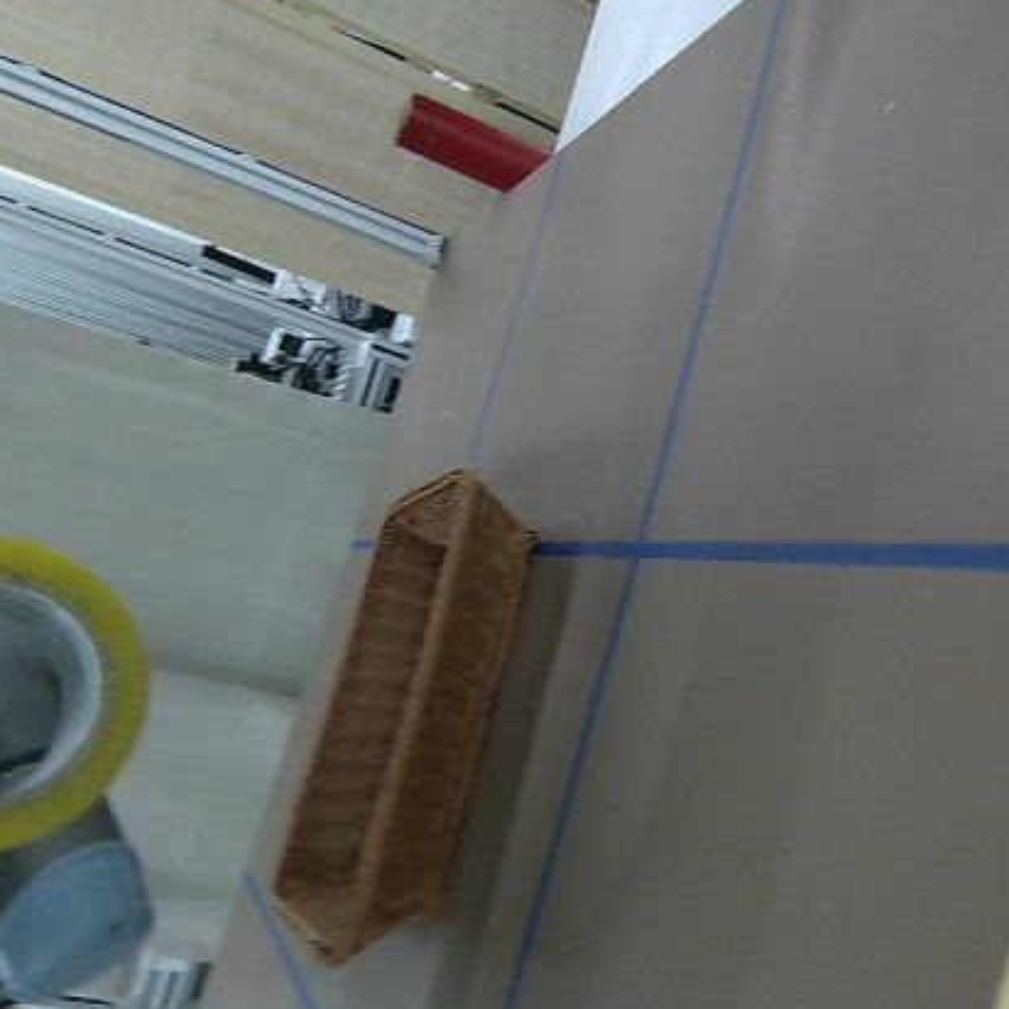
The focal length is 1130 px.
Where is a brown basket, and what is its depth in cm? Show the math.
Location: (417, 728)
Endpoints: (340, 961), (468, 470)
Size in pixels = √((468 − 340)² + (961 − 470)²) = 507 px
Actual size ≈ 32.7 cm
Depth = focal length × actual size ÷ size in pixels = 1130 × 32.7 ÷ 507 = 72.9 cm
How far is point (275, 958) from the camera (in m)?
1.079
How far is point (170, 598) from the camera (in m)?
1.820
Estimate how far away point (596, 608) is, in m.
0.702
